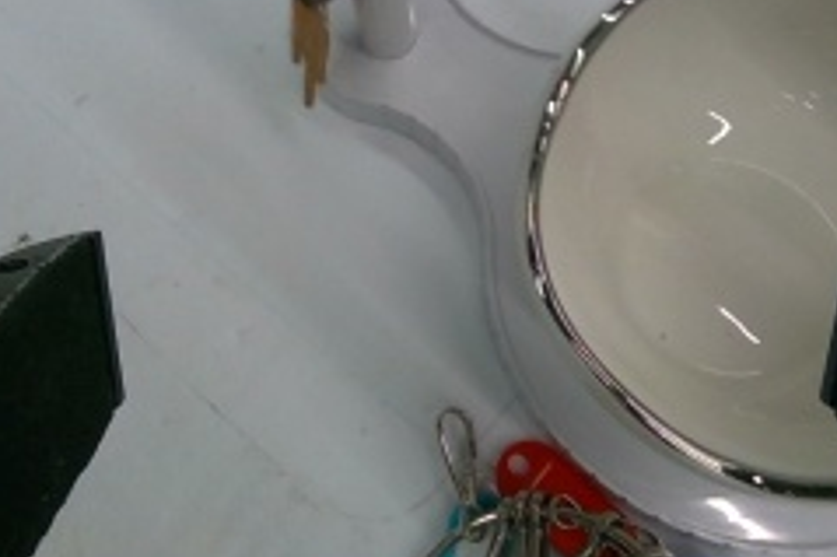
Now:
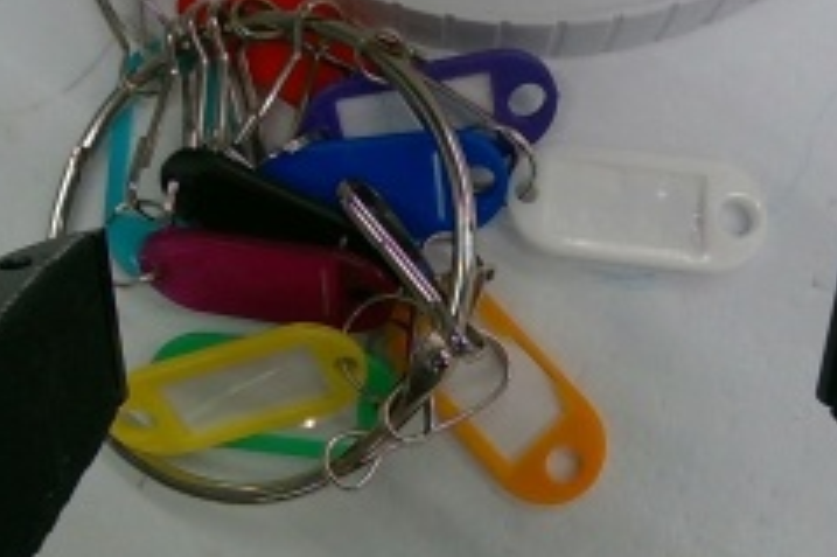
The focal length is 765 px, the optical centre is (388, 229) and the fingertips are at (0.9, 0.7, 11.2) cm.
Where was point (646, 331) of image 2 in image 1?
out of view
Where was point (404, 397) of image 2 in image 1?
out of view
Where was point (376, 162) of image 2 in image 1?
out of view
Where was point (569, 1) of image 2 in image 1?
[771, 538]
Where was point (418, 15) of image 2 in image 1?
[670, 528]
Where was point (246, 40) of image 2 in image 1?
[554, 524]
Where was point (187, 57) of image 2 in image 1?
[510, 524]
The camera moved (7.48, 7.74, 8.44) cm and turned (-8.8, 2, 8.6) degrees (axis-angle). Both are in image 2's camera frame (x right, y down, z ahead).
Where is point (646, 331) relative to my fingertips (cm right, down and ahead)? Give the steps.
Match in image 1: out of view, so can't triangulate
Depth by eye ~ 14.1 cm
Right of the camera = (x - centre x) * depth / focal length = (646 - 388) * 14.1 / 765 = 4.8 cm
Down from the camera = (y - centre y) * depth / focal length = (331 - 229) * 14.1 / 765 = 1.9 cm
From the fingertips = (right, down, depth) - fingertips = (4.8, 1.9, 14.1) - (0.9, 0.7, 11.2) = (3.9, 1.2, 2.9) cm
If I closed now, would that point be between the fingertips? no
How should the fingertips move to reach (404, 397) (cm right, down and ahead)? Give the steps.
Match in image 1: out of view, so can't triangulate
Depth by eye ~ 12.5 cm
Right of the camera = (x - centre x) * depth / focal length = (404 - 388) * 12.5 / 765 = 0.3 cm
Down from the camera = (y - centre y) * depth / focal length = (397 - 229) * 12.5 / 765 = 2.7 cm
From the fingertips = (right, down, depth) - fingertips = (0.3, 2.7, 12.5) - (0.9, 0.7, 11.2) = (-0.6, 2.0, 1.3) cm
If I closed now, would that point be between the fingertips? no
